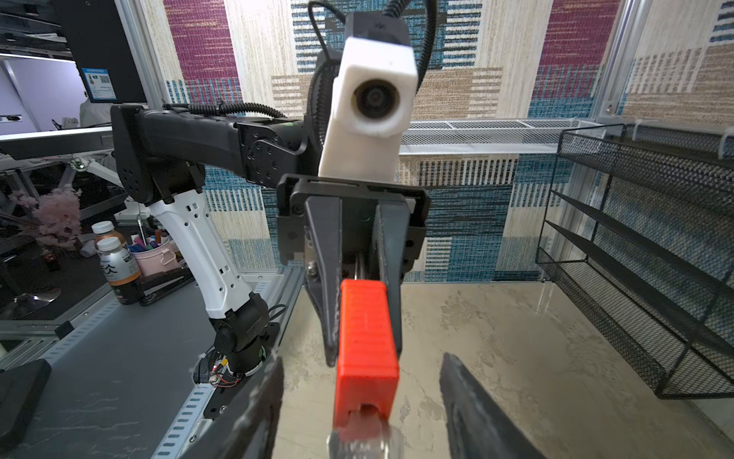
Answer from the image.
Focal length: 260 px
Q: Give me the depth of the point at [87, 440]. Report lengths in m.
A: 0.41 m.
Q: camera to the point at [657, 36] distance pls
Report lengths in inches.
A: 19 in.
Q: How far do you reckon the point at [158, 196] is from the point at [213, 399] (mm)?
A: 336 mm.
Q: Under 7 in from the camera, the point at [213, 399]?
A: No.
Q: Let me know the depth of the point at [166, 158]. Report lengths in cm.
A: 35 cm.
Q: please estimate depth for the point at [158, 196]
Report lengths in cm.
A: 36 cm.
